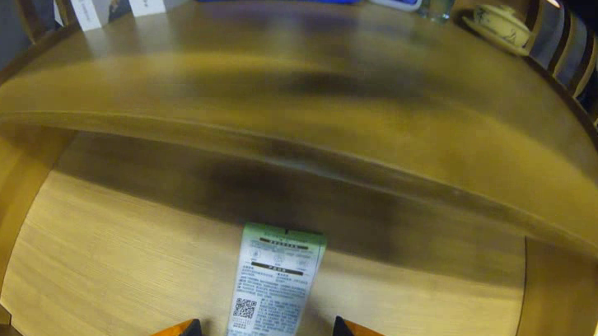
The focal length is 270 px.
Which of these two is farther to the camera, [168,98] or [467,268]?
[467,268]

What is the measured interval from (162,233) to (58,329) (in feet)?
0.459

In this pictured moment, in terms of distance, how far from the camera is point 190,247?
0.560 feet

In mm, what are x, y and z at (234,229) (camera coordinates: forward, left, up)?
(182, 46, -49)

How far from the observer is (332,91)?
0.100 metres

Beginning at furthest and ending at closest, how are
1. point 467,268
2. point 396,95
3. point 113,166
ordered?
point 113,166
point 467,268
point 396,95

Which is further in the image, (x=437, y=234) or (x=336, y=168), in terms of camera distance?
(x=437, y=234)

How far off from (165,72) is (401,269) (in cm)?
20.4

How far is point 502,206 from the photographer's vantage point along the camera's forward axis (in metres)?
0.075

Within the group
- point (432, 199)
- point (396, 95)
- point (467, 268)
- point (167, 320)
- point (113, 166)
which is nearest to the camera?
point (432, 199)

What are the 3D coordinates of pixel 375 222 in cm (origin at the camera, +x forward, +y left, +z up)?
(19.4, -5.8, -4.5)

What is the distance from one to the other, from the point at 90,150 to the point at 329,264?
258 millimetres

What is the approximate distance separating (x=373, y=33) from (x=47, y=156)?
0.314 meters

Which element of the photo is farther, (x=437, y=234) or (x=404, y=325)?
(x=437, y=234)

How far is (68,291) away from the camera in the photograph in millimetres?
133

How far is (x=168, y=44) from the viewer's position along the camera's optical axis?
0.127 metres

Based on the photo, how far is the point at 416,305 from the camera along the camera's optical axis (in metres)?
0.159

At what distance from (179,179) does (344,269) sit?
15.0cm

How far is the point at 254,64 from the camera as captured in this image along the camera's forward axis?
11.0cm

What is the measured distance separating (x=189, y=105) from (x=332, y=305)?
0.519 ft

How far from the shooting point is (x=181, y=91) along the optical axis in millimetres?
97

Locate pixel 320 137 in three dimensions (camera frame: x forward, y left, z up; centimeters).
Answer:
(8.4, -0.7, 1.1)

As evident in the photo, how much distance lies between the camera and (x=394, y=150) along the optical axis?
8.4 cm
